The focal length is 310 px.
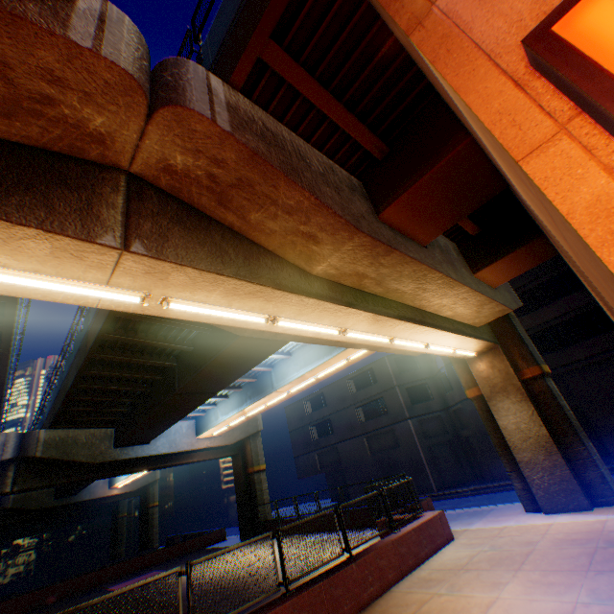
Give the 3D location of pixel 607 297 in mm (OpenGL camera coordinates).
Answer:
(2625, 80, -2680)

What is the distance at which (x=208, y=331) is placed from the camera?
1205 centimetres

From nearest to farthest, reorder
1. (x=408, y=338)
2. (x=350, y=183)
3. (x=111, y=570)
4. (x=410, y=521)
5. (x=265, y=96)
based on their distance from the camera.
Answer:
1. (x=265, y=96)
2. (x=350, y=183)
3. (x=408, y=338)
4. (x=410, y=521)
5. (x=111, y=570)

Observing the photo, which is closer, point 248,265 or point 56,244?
point 56,244

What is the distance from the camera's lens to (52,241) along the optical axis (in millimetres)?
3600

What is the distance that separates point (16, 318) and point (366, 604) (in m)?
12.6

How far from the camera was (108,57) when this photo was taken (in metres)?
3.44

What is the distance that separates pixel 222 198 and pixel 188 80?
164 centimetres

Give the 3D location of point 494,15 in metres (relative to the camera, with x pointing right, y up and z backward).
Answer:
(1.12, 1.73, -1.83)

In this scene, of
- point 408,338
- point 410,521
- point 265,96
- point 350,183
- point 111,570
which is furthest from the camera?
point 111,570

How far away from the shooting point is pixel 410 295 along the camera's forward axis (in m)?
8.54

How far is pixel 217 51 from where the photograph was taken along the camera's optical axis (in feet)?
19.2

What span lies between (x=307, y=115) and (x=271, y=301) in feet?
12.6

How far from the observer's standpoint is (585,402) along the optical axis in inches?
763

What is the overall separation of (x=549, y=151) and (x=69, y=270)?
16.4ft

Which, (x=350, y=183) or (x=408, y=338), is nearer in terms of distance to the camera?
(x=350, y=183)

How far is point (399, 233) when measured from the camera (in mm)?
7238

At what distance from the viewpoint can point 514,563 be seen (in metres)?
7.98

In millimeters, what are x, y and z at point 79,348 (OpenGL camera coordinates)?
(-10292, -1885, -13867)

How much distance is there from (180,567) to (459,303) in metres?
9.98

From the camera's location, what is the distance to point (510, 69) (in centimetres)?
170

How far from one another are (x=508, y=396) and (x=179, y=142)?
1445 centimetres

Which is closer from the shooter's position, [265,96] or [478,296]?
[265,96]
